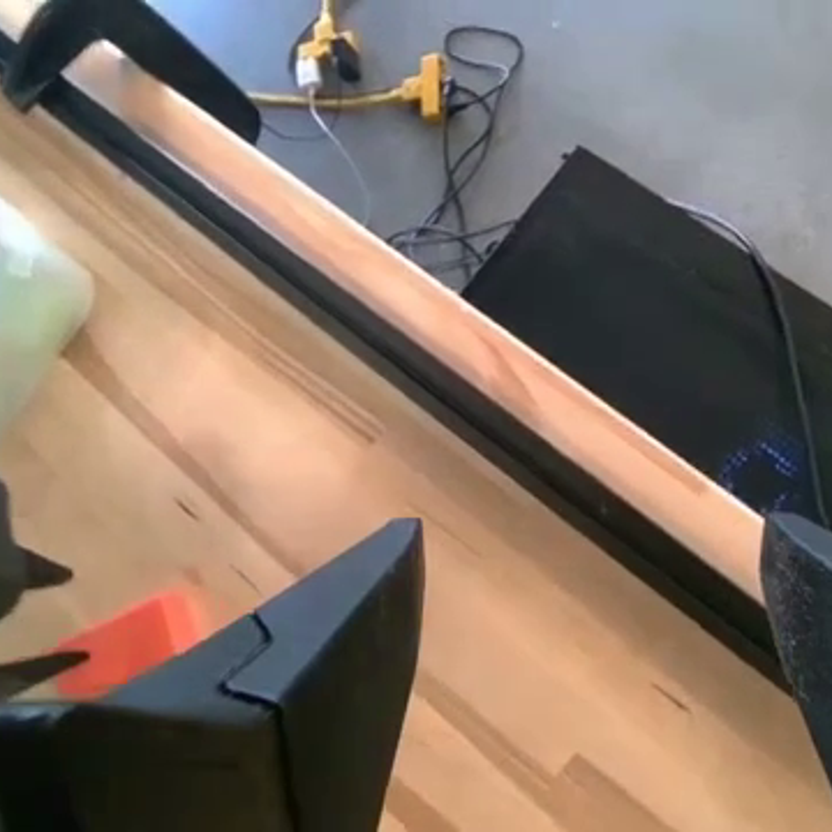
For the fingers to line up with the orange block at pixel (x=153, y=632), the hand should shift 18 cm left.
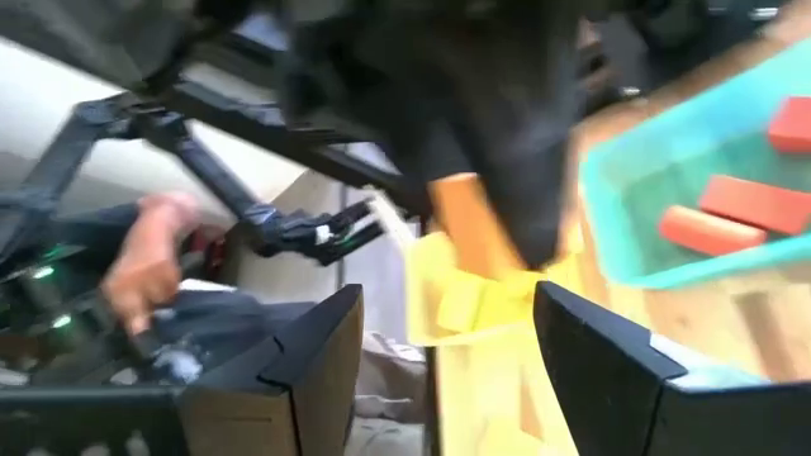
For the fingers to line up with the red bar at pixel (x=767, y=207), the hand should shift 25 cm right.
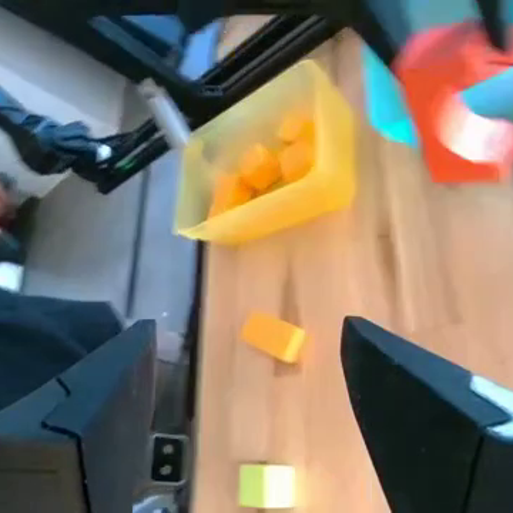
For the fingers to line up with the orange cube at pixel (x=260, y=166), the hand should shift 4 cm right.
